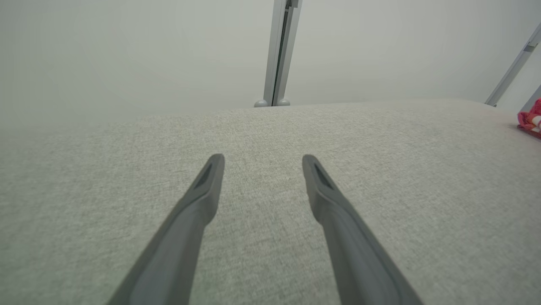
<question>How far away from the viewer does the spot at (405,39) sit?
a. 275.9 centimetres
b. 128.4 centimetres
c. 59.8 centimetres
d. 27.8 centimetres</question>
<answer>c. 59.8 centimetres</answer>
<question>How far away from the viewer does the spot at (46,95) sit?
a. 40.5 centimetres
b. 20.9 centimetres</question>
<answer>a. 40.5 centimetres</answer>
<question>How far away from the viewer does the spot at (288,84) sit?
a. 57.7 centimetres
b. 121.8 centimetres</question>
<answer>a. 57.7 centimetres</answer>
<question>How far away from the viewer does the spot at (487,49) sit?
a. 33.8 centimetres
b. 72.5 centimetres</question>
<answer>b. 72.5 centimetres</answer>
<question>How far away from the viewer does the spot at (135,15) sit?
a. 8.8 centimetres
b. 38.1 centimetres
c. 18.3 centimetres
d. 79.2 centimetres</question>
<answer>b. 38.1 centimetres</answer>
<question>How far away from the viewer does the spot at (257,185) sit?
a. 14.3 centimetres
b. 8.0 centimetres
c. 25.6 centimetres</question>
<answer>a. 14.3 centimetres</answer>
